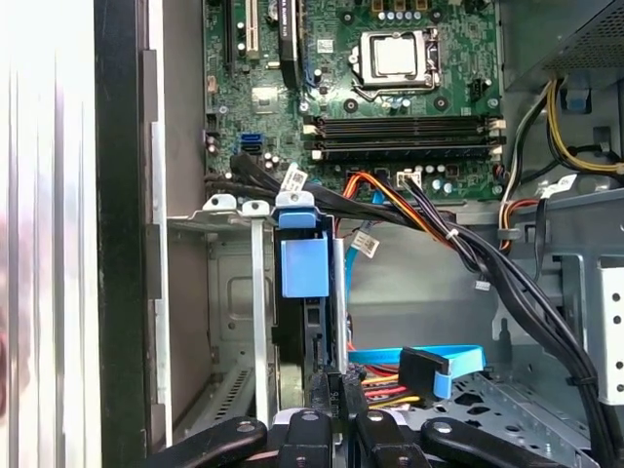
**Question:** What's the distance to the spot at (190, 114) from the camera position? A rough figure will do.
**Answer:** 11 in.

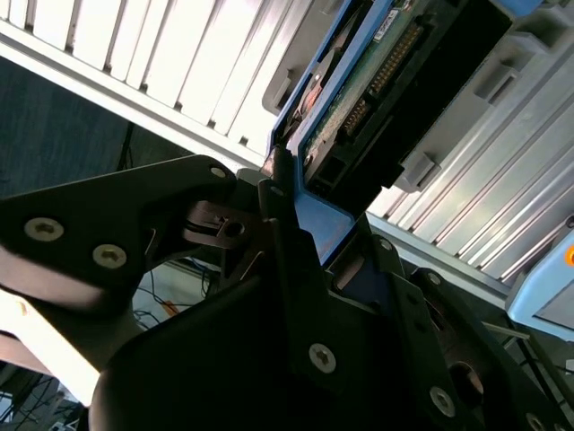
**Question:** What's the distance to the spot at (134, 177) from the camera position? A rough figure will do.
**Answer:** 4 in.

